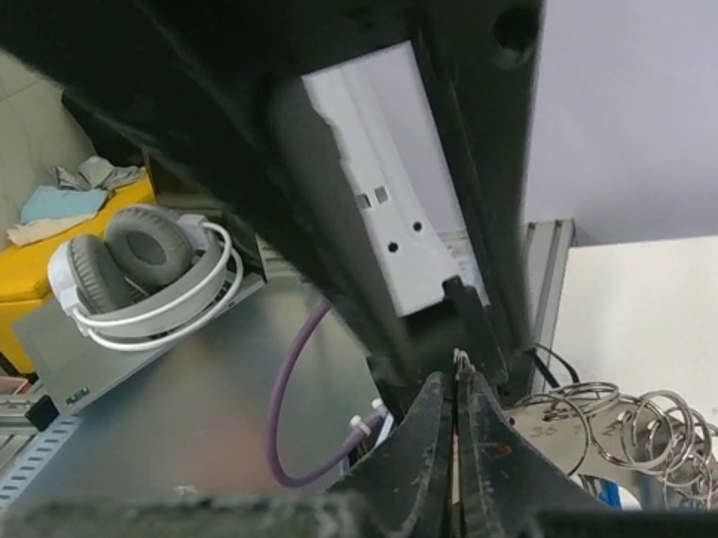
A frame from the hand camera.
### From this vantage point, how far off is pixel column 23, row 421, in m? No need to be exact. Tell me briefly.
Seen from the camera, pixel column 23, row 421 lies at a depth of 0.70 m.

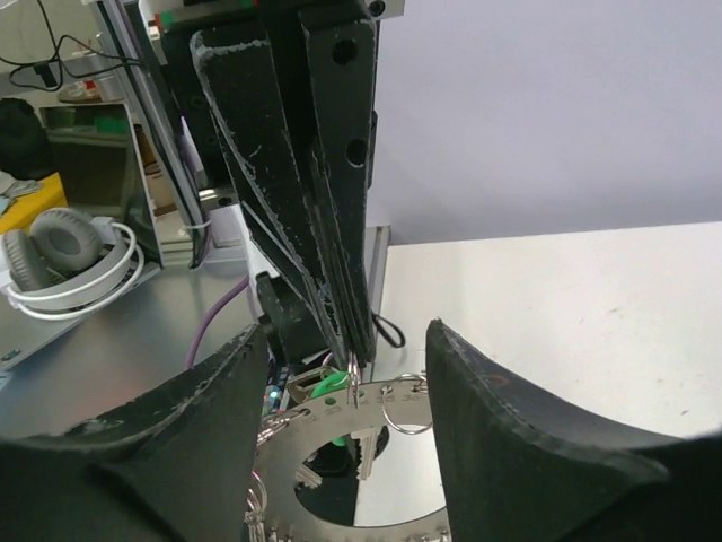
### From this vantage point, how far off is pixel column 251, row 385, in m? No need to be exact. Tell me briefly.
Seen from the camera, pixel column 251, row 385 lies at a depth of 0.12 m.

